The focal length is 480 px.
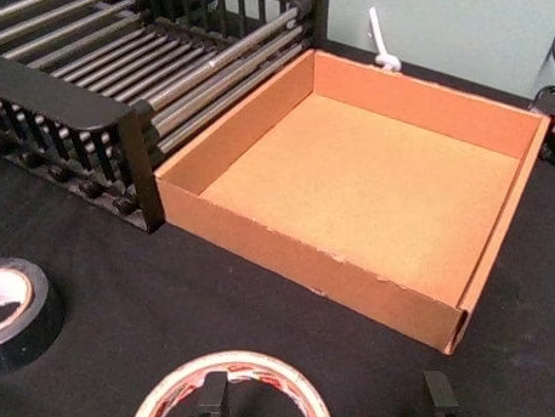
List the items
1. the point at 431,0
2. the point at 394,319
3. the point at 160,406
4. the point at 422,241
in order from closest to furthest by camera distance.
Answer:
1. the point at 160,406
2. the point at 394,319
3. the point at 422,241
4. the point at 431,0

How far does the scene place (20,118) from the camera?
1.235 ft

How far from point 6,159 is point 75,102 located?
14.8cm

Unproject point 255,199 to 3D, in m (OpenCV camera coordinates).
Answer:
(-0.015, -0.006, 0.338)

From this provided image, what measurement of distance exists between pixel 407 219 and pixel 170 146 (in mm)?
162

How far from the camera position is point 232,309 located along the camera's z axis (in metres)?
0.270

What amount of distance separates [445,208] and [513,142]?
9.0 cm

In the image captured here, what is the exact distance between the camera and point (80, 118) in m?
0.258

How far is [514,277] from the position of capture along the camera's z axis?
0.279 metres

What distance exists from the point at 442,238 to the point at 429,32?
9.92 inches

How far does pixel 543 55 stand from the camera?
417mm

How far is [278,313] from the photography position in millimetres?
267

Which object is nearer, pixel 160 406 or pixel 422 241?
pixel 160 406

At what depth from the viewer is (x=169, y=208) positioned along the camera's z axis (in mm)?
312

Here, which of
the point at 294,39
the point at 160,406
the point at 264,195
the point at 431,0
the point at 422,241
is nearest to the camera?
the point at 160,406

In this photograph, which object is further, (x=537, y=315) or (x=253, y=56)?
(x=253, y=56)

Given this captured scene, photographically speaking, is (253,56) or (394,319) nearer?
(394,319)

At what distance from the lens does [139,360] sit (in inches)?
9.79

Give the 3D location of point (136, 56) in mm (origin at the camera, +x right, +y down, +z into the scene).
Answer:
(-135, -146, 480)

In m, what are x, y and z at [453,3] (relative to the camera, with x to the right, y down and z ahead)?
(0.161, -0.187, 0.437)

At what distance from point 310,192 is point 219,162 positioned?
0.069 m

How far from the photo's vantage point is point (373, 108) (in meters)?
0.416

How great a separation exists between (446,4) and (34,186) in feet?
1.253
